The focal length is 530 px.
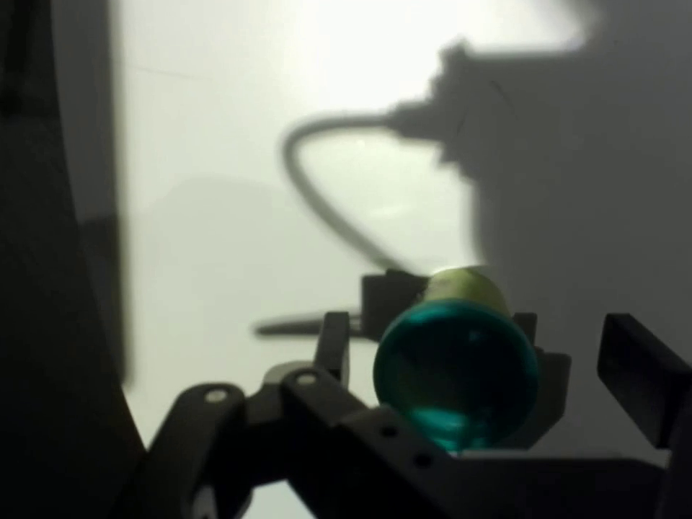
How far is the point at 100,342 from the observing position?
26.4cm

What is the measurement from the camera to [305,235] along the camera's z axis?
0.726ft

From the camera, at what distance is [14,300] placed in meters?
0.26

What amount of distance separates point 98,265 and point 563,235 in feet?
0.67

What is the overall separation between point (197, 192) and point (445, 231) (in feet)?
0.34

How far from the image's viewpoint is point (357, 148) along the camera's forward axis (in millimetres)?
204

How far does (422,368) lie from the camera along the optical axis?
0.547ft

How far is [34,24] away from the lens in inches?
8.54

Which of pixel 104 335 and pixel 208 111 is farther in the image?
pixel 104 335

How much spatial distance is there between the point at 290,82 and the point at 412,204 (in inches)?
2.57

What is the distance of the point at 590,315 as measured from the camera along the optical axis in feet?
0.67

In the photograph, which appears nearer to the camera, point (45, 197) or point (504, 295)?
point (504, 295)

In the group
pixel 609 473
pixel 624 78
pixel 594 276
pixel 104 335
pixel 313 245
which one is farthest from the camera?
pixel 104 335

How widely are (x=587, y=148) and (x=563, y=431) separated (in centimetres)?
12.1

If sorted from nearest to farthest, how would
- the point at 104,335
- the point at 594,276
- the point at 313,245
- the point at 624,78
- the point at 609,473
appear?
the point at 609,473 → the point at 624,78 → the point at 594,276 → the point at 313,245 → the point at 104,335

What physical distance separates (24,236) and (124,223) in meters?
0.05

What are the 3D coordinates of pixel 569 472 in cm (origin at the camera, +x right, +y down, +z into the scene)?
(3.9, 3.7, 8.9)

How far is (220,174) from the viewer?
8.70 inches

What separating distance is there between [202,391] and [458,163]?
12.8 centimetres

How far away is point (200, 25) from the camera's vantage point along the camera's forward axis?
0.20 meters

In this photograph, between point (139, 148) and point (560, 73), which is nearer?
point (560, 73)

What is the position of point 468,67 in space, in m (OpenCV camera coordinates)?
(0.043, -0.068, 0.185)

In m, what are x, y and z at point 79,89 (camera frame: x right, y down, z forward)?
(-0.108, -0.069, 0.223)
